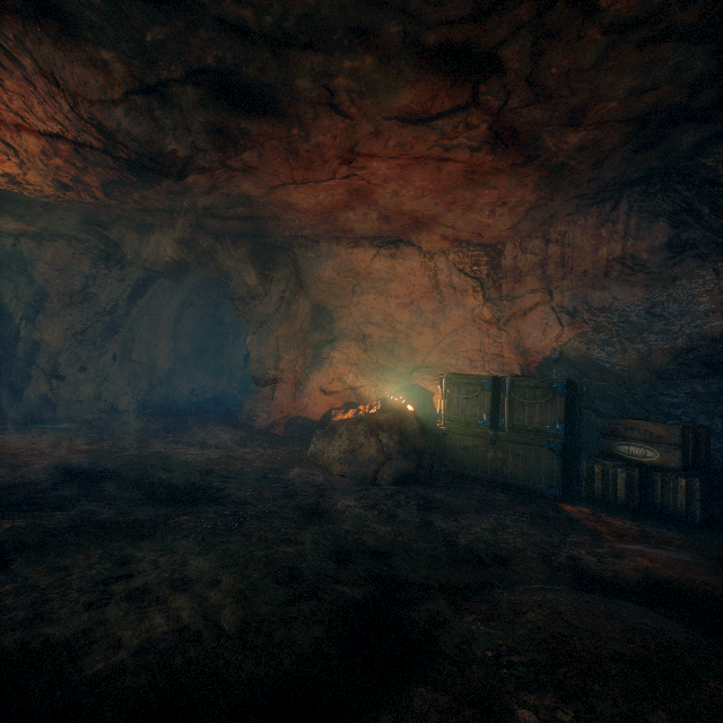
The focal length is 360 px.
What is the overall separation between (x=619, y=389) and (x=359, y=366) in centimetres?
604

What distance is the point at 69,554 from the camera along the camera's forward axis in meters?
2.94

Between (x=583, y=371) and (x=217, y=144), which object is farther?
(x=583, y=371)

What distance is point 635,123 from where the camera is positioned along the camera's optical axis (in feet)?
14.3

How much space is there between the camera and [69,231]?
29.6ft

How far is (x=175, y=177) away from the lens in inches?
209

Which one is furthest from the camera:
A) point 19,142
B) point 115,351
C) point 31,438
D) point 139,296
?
point 139,296

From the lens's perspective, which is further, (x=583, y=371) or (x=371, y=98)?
(x=583, y=371)

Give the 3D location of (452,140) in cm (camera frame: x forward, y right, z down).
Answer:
(477, 120, -292)

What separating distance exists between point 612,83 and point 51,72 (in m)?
6.21

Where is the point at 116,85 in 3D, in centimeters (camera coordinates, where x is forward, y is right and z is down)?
(419, -284, -320)

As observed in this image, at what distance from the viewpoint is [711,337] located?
568 centimetres

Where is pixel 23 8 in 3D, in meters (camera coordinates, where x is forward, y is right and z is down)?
(3.71, -3.47, -3.62)

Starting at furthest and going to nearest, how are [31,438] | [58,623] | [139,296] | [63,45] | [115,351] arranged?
[139,296] → [115,351] → [31,438] → [63,45] → [58,623]

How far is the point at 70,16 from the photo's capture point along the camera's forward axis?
12.1 ft

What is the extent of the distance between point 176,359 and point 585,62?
1692 cm

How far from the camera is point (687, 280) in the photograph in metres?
6.12

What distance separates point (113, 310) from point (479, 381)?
39.0 feet

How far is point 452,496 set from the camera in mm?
4895

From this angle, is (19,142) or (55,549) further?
(19,142)

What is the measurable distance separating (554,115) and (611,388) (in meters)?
5.21

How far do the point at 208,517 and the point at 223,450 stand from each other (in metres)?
3.47

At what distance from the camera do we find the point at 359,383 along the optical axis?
32.9 ft
